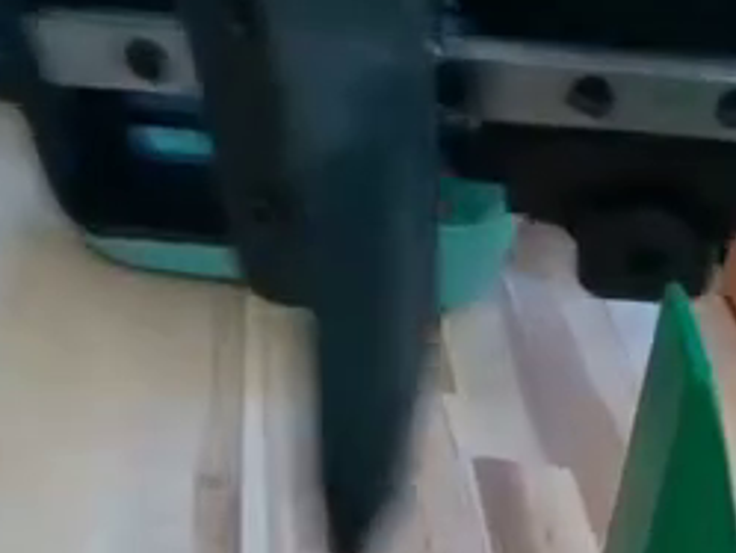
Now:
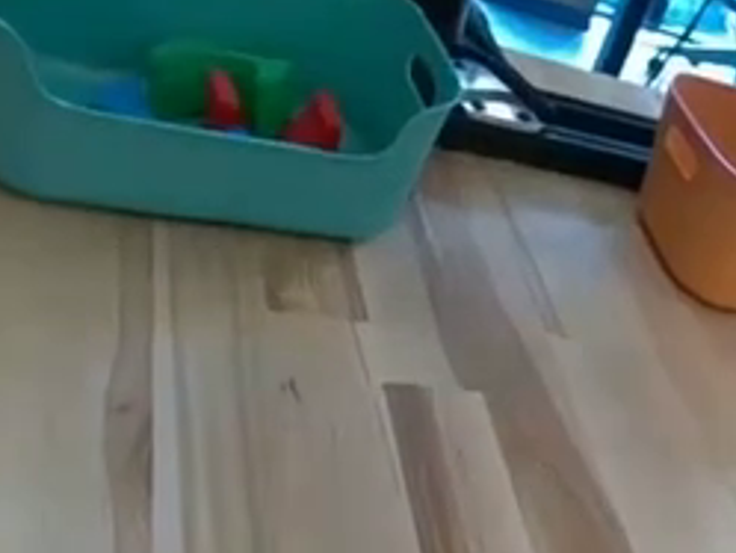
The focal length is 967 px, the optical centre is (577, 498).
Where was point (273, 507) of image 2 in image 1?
out of view
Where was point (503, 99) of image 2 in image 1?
hidden
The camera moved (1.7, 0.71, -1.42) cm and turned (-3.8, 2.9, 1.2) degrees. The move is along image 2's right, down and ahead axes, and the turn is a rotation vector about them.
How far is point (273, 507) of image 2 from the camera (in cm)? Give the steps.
Same point in image 1: out of view, so can't triangulate
Depth by eye ~ 32.8 cm
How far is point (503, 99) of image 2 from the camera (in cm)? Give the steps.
Same point in image 1: hidden, so can't triangulate
Depth by eye ~ 58.5 cm
